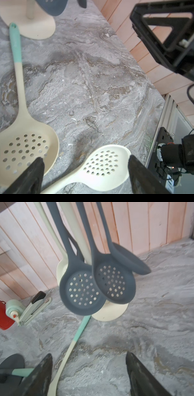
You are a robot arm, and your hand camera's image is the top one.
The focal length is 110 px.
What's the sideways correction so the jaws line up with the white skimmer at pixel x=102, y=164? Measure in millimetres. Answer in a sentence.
The left-right offset of the white skimmer at pixel x=102, y=164 with respect to the end effector is 34 mm right.
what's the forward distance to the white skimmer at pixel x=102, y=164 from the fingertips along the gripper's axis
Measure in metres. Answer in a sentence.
Ignoring sideways offset, the white skimmer at pixel x=102, y=164 is ahead of the fingertips along the approach axis by 0.089 m.
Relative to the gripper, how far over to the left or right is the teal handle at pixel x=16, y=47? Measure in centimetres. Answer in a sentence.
The side offset from the fingertips to the teal handle at pixel x=16, y=47 works out to 15.1 cm left.
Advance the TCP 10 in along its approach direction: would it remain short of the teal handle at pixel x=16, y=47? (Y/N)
N
